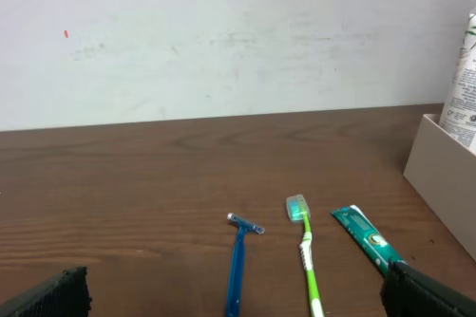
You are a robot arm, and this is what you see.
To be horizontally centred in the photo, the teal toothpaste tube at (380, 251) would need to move left.
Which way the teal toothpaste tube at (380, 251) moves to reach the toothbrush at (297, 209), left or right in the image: left.
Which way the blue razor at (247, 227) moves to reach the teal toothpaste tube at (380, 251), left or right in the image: right.
